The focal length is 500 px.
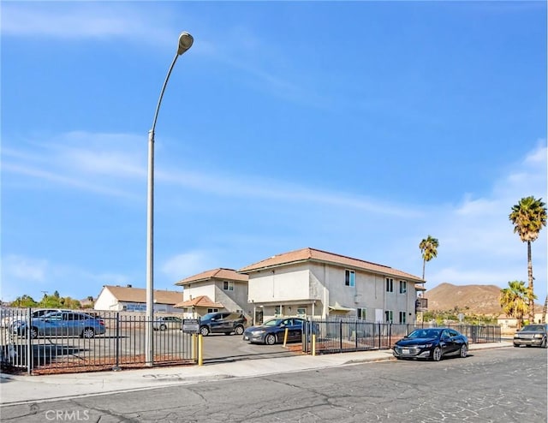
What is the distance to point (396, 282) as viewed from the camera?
43562 millimetres

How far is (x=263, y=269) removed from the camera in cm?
4038

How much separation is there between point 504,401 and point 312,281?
24425 millimetres

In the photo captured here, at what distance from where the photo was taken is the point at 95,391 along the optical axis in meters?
11.2

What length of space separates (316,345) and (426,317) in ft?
204

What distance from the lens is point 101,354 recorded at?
58.1 ft

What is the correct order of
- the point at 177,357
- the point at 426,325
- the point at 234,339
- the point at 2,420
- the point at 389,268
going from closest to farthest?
the point at 2,420 < the point at 177,357 < the point at 234,339 < the point at 426,325 < the point at 389,268

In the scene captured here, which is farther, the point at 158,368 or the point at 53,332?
the point at 53,332

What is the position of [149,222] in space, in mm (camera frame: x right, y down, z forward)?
(-4055, 348, 16234)

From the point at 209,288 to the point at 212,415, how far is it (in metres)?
39.1

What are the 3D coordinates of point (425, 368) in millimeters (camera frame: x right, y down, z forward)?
(5269, 5478, 17391)

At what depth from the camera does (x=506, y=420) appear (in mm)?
9250

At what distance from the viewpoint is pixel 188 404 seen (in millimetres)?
10047

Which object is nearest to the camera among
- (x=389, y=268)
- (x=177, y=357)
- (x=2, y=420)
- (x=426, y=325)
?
(x=2, y=420)

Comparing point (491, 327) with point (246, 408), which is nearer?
point (246, 408)

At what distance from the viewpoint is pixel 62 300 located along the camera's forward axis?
234 ft

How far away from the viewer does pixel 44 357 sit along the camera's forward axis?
13648 mm

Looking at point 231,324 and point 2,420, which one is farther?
point 231,324

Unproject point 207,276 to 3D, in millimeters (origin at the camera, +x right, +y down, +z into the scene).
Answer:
(-6319, 6156, 47500)

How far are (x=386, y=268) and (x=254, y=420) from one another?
37.4 metres

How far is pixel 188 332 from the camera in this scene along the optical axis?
16.6 metres

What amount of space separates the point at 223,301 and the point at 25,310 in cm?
3369

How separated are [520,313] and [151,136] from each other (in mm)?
46839
